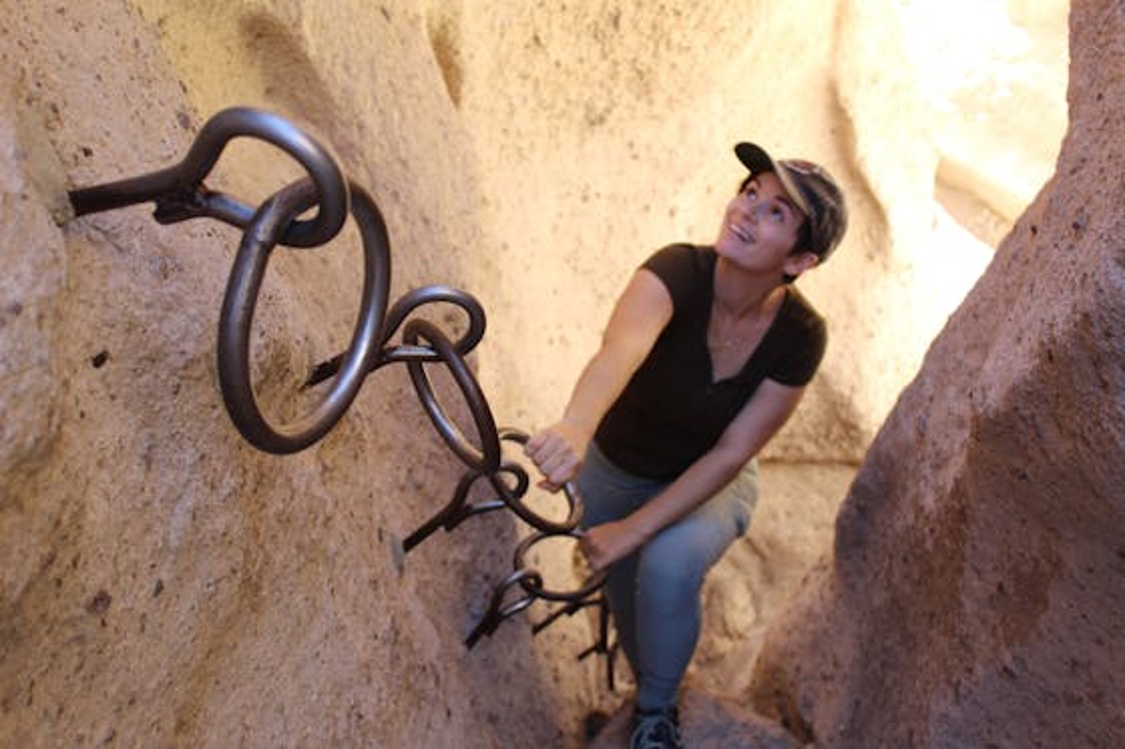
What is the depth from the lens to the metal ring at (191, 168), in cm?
61.4
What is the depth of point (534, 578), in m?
1.359
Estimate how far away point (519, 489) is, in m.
1.084
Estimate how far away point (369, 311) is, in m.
0.613
